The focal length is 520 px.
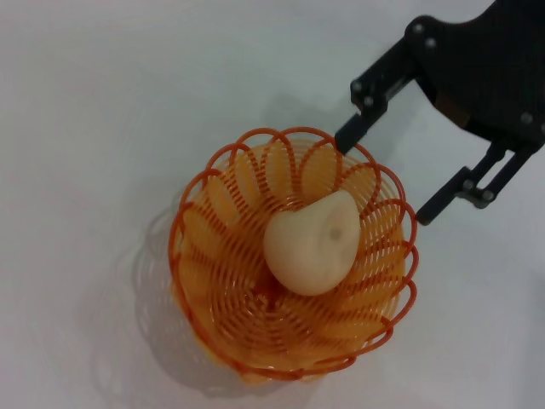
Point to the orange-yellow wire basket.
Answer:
(205,247)

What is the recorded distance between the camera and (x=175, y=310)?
0.954 feet

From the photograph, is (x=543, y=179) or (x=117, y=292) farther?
(x=543, y=179)

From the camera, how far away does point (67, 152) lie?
1.078 feet

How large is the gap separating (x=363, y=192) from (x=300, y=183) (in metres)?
0.042

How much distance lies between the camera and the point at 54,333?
0.861 feet

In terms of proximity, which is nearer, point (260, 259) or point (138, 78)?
point (260, 259)

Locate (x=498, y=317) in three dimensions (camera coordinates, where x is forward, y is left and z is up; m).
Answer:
(0.367, -0.162, -0.078)

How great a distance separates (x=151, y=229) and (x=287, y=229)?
0.295 ft

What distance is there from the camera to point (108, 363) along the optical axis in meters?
0.263

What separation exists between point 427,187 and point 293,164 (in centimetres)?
14.7

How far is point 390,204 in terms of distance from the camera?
0.331 m

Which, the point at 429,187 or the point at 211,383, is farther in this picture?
the point at 429,187

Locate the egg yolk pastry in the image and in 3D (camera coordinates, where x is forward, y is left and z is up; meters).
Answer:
[311, 245], at (0.273, -0.023, -0.021)

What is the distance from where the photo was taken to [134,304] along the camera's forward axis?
0.285 m

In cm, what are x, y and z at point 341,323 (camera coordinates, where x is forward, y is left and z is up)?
(28.4, -4.1, -6.4)

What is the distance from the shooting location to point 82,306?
0.275 metres

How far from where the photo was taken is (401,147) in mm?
443

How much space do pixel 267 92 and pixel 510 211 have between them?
228 millimetres
